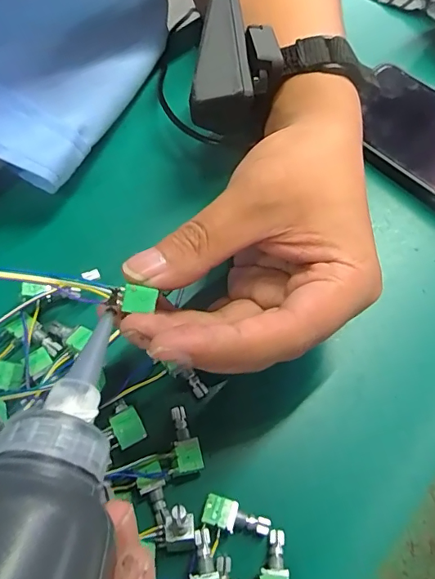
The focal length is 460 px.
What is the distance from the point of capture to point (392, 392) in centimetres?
22.9

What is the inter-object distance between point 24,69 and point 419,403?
25.9 cm

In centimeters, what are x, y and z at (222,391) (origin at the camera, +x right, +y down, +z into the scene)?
(0.3, 5.0, 22.7)

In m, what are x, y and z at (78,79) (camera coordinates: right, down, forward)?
(-0.078, -0.118, 0.260)

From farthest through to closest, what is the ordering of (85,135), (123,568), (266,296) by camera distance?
1. (85,135)
2. (266,296)
3. (123,568)

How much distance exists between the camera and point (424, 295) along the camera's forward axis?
25.2cm

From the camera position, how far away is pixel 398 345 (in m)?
0.240

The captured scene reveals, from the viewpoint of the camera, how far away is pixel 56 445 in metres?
0.120

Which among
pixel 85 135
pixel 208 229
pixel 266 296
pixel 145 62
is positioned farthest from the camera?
pixel 145 62

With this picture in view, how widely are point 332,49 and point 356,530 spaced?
0.236 m

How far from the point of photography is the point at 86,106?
10.25 inches

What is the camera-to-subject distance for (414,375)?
0.233 m

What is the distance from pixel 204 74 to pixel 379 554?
0.234 m

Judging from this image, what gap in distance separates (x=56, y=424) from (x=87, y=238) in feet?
0.528

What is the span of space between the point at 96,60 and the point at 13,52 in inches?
2.25

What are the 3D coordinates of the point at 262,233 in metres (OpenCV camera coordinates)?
(0.018, -0.022, 0.183)

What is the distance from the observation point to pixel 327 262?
17.9 centimetres

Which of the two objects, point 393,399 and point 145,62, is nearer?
point 393,399

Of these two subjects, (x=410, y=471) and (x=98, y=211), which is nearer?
(x=410, y=471)

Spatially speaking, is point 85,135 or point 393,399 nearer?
point 393,399

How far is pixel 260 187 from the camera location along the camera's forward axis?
18.3cm

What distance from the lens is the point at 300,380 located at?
0.233 metres
